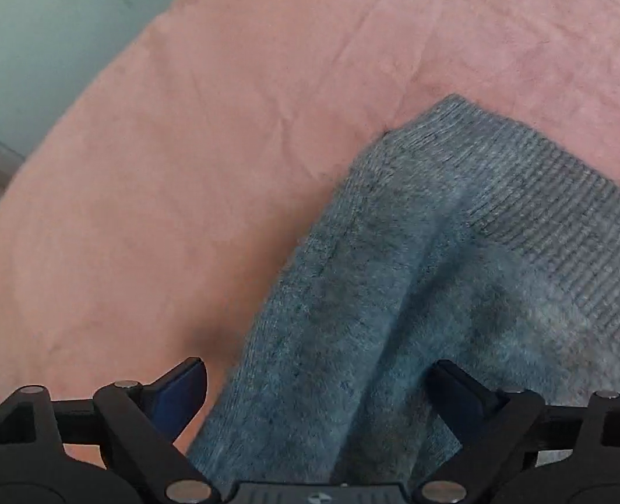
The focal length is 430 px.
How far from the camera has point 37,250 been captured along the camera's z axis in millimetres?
266

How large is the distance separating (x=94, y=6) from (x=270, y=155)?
0.471 meters

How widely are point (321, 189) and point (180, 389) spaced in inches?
4.54

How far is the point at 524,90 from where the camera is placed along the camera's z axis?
0.182 metres

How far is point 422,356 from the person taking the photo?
0.132 meters

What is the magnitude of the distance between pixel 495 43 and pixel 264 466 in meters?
0.224

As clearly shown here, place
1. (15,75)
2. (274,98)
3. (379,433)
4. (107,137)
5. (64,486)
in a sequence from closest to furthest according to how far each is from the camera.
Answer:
(64,486), (379,433), (274,98), (107,137), (15,75)

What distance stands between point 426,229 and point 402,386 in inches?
2.02

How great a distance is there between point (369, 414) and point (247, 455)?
40 mm

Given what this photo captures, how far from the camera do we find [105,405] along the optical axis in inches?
3.11

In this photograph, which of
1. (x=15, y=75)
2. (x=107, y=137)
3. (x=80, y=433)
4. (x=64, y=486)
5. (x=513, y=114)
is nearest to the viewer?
(x=64, y=486)

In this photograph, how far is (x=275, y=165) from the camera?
0.213m

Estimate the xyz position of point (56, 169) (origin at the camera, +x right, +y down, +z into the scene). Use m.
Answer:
(-0.197, -0.065, 0.293)

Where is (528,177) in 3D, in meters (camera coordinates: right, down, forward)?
(0.090, -0.032, 0.162)

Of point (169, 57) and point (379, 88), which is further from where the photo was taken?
point (169, 57)

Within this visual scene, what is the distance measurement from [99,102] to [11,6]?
0.970 feet

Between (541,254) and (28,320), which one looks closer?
(541,254)

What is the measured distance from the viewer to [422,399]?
4.97 inches

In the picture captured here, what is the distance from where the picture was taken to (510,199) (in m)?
0.155

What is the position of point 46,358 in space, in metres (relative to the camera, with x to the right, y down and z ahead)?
(-0.161, 0.063, 0.224)

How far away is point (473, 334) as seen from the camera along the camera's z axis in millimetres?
135

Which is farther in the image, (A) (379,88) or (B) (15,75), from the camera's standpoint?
(B) (15,75)

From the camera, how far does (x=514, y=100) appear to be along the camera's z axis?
0.596ft
